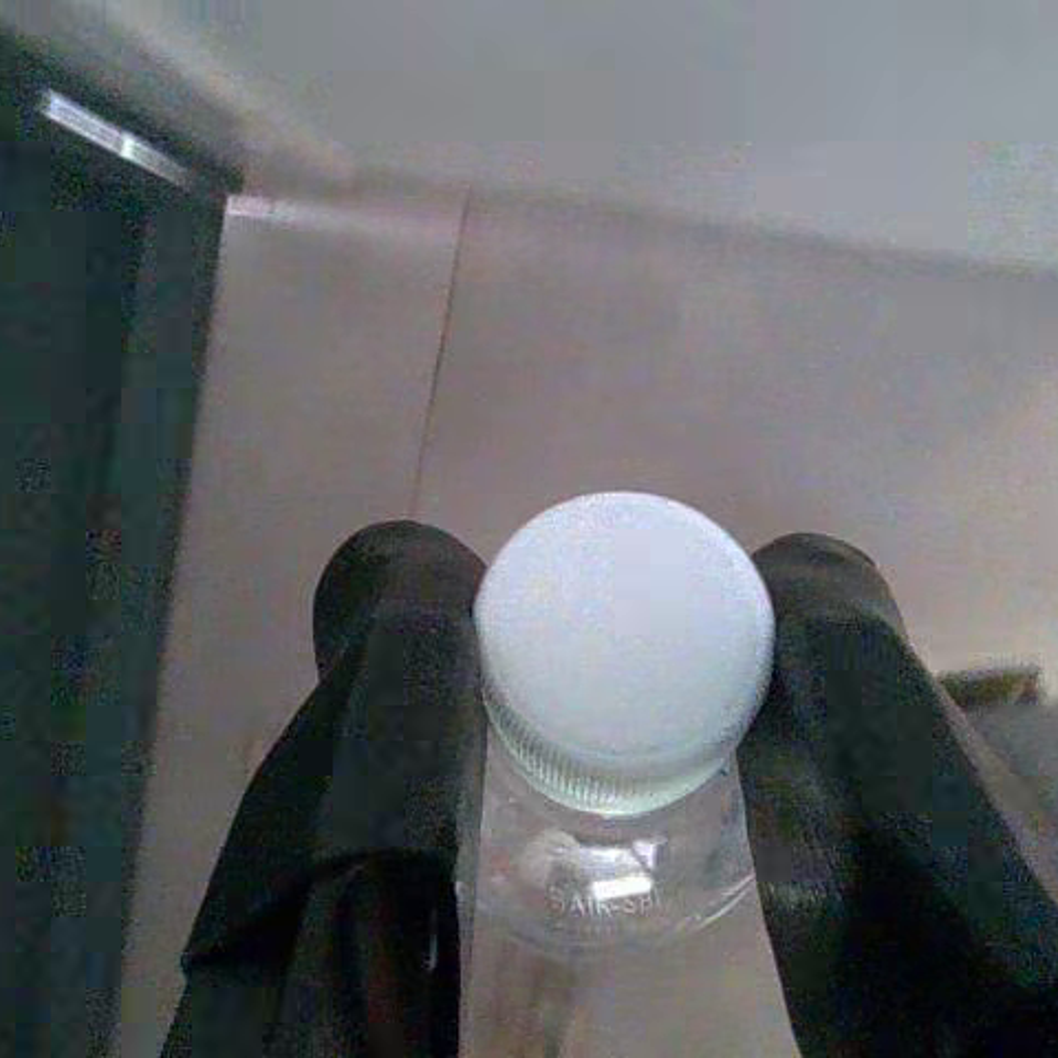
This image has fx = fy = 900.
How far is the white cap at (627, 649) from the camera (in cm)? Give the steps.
Real span ≈ 3.0 cm
Edge pixels: (609, 495), (647, 810)
Span in pixels = √((647 − 609)² + (810 − 495)²) = 317 px
Distance from the camera = focal length × real span / span in pixels = 900 × 3.0 / 317 = 8.5 cm
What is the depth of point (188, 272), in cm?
69.3
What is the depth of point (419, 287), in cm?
67.4
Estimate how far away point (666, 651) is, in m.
0.080
